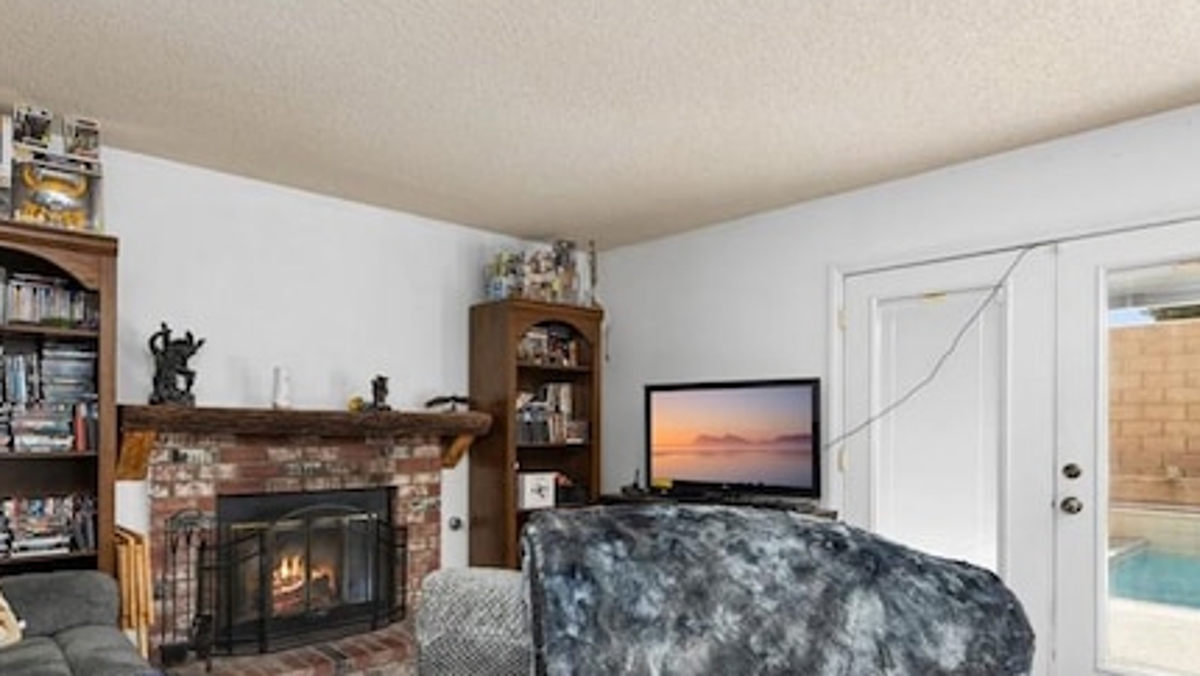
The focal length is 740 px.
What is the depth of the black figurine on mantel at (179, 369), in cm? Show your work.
Opposite edges: (167, 323), (167, 405)
Actual span ≈ 35.7 cm
Apparent span = 405 − 323 = 82 px
Distance from the camera = focal length × actual span / apparent span = 740 × 35.7 / 82 = 322.2 cm
